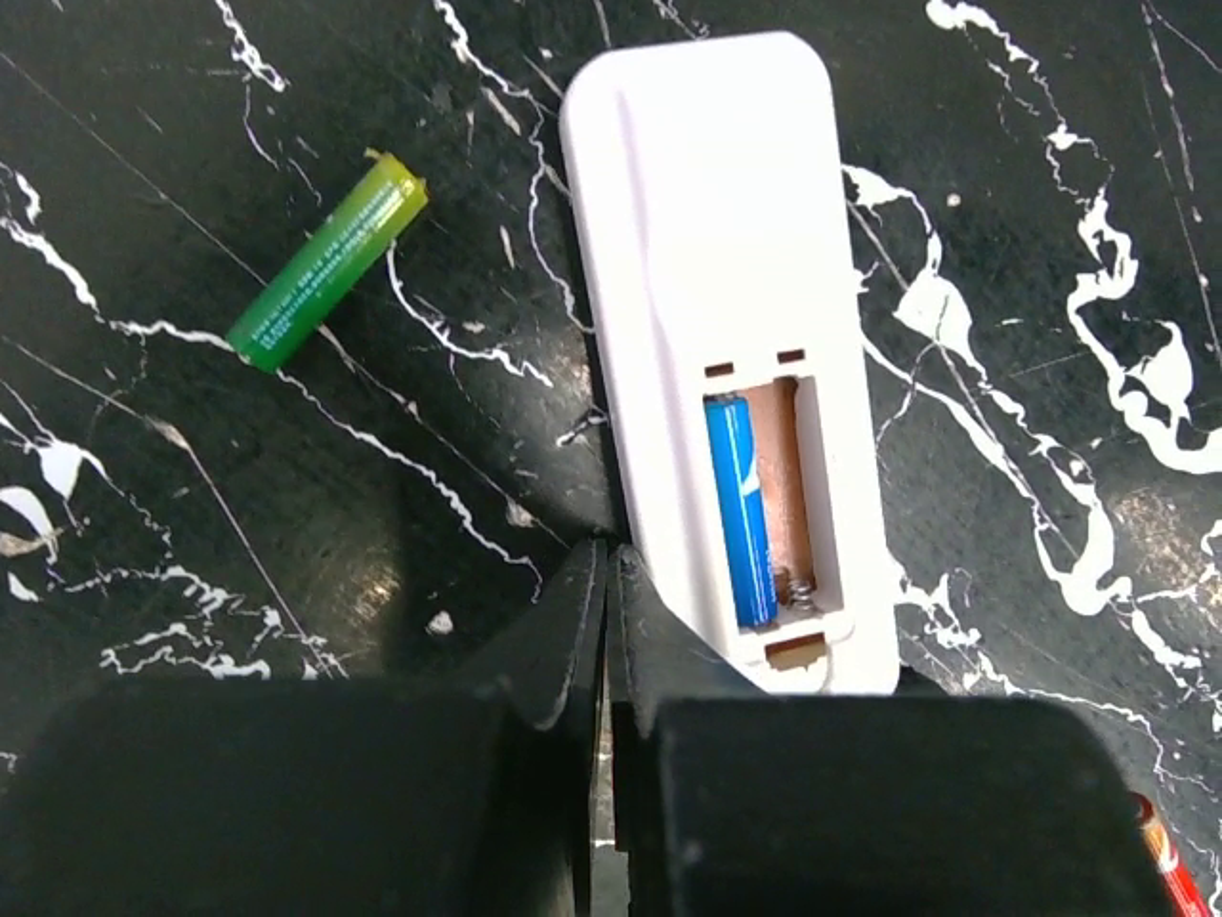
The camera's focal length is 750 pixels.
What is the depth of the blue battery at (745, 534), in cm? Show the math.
Actual span ~ 4.4 cm
Endpoints: (725, 397), (759, 625)
Span in pixels = sqrt((759 - 725)**2 + (625 - 397)**2) = 231 px
Distance = focal length * actual span / span in pixels = 750 * 4.4 / 231 = 14.3 cm
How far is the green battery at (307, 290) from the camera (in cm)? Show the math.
Actual span ~ 4.3 cm
Endpoints: (246, 361), (410, 172)
Span in pixels = sqrt((410 - 246)**2 + (361 - 172)**2) = 250 px
Distance = focal length * actual span / span in pixels = 750 * 4.3 / 250 = 12.9 cm
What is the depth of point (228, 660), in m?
0.143
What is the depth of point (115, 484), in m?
0.135
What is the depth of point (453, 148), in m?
0.136
